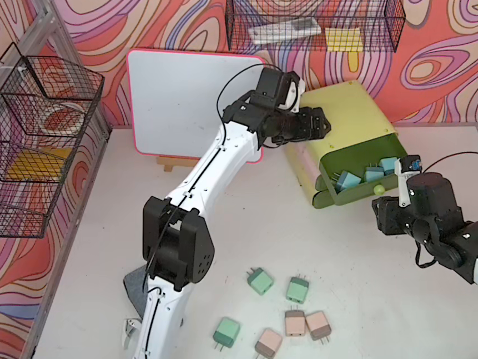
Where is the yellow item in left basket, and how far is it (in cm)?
(27, 164), 72.7 cm
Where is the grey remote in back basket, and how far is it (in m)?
(285, 30), 0.905 m
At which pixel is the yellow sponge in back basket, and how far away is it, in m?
(350, 38), 0.928 m
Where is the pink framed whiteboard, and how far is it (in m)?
(177, 101), 1.041 m
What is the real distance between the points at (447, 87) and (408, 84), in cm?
11.4
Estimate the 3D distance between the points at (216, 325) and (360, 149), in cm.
48.5
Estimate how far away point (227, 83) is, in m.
0.803
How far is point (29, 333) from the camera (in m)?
0.899
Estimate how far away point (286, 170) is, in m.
1.129
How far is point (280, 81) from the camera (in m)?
0.738
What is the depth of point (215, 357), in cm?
82.2
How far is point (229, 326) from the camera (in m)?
0.843
